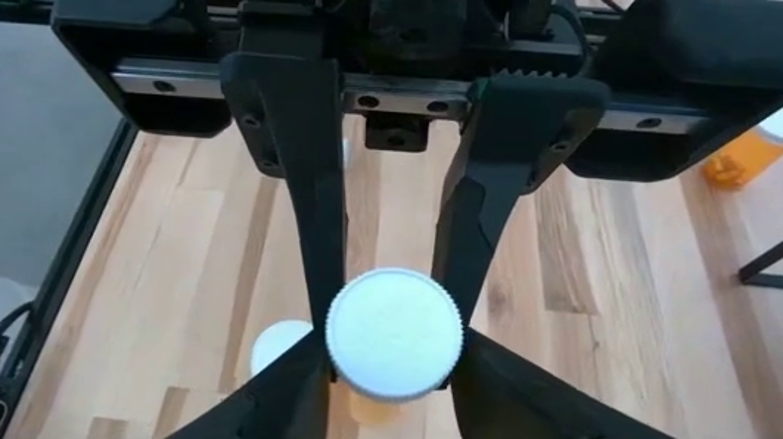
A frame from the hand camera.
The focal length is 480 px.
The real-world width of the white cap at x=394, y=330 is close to 0.026m.
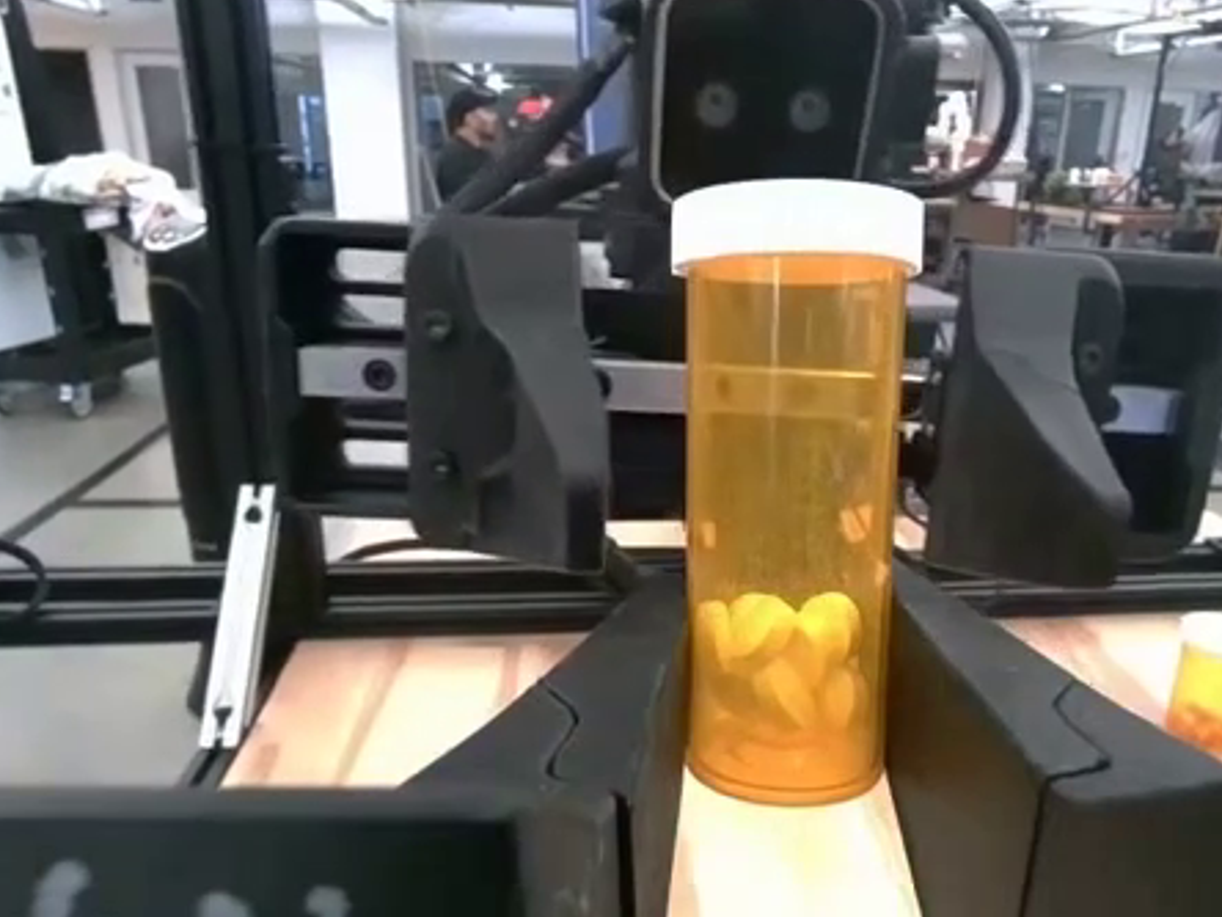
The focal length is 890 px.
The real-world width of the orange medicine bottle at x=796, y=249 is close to 0.021m.
